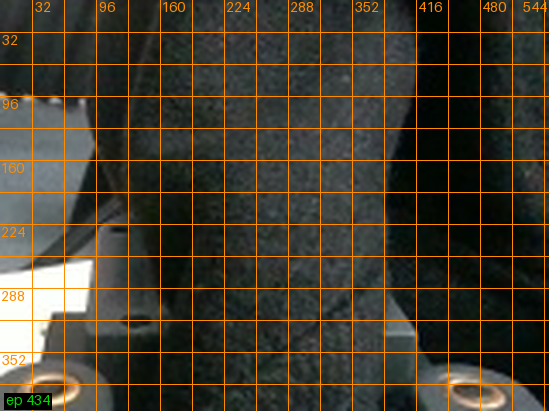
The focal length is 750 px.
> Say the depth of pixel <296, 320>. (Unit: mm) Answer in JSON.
{"estimate_mm": 75}
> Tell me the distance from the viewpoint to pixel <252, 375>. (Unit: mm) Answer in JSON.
{"estimate_mm": 72}
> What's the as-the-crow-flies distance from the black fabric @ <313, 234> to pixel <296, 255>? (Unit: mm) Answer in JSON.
{"estimate_mm": 3}
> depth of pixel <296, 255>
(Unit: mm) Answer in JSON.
{"estimate_mm": 77}
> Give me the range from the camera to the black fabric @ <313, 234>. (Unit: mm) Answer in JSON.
{"estimate_mm": 78}
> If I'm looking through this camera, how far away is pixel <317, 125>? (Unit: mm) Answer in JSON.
{"estimate_mm": 84}
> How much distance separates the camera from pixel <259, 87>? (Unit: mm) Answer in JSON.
{"estimate_mm": 87}
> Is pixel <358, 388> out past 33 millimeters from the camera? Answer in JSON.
{"estimate": true}
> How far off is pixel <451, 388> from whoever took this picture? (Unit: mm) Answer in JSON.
{"estimate_mm": 78}
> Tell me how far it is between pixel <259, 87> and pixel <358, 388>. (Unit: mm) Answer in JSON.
{"estimate_mm": 35}
